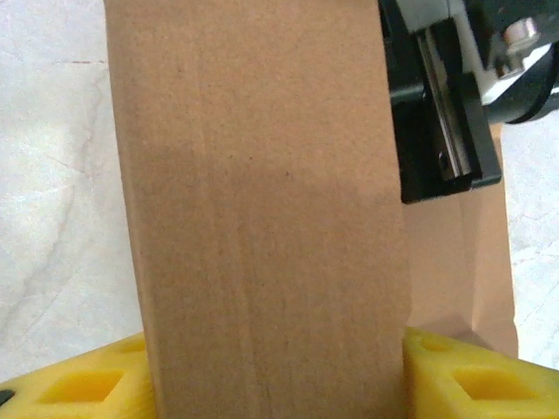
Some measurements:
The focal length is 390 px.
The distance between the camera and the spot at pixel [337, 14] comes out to 2.4 inches.
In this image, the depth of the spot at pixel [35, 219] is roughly 8.9 inches.
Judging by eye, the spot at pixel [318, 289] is 2.5 inches from the camera.
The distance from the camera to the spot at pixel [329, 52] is 2.4 inches.
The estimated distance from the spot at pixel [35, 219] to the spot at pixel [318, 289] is 8.7 inches.
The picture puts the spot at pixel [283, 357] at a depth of 2.5 inches.
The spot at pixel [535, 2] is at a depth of 2.7 inches.
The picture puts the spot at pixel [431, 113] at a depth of 4.7 inches.
